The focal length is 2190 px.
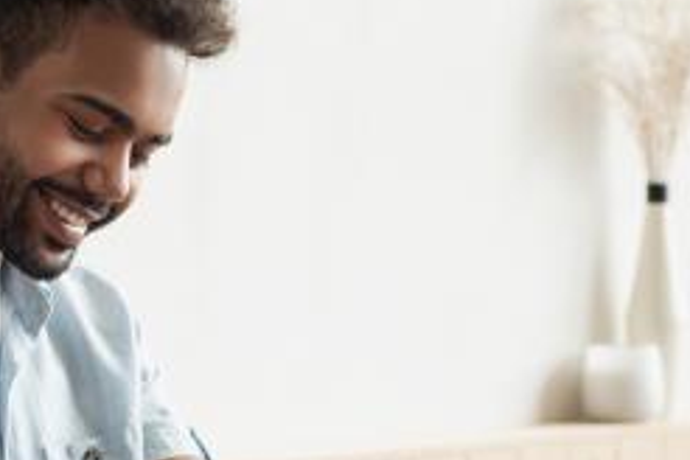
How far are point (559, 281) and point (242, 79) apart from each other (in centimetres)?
70

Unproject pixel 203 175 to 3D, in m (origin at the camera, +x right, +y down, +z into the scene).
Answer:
(-0.18, -0.07, 2.75)

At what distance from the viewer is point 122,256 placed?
2.64m

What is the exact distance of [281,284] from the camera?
284cm

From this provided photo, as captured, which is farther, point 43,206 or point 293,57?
point 293,57

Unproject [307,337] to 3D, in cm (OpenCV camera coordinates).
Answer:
(-5, 14, 288)

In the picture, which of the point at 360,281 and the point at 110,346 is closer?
the point at 110,346

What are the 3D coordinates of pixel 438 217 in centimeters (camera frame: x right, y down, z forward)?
(13, -2, 307)

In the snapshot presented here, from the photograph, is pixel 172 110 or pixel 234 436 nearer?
pixel 172 110

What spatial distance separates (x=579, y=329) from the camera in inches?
130

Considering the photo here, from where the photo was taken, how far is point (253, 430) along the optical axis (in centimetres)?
280

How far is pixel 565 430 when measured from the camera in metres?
3.14

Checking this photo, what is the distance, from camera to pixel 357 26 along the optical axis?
2.95 metres

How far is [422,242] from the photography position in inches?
120

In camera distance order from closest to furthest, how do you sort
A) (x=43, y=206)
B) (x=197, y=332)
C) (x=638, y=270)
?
(x=43, y=206) < (x=197, y=332) < (x=638, y=270)

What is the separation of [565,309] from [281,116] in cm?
65

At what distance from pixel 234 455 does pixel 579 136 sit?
2.78ft

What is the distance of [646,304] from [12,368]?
1.60 meters

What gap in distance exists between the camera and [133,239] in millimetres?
2656

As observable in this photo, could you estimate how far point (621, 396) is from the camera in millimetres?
3223

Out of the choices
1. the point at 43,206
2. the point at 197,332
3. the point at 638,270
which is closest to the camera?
the point at 43,206

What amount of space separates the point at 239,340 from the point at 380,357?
265mm

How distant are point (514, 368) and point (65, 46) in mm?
1478
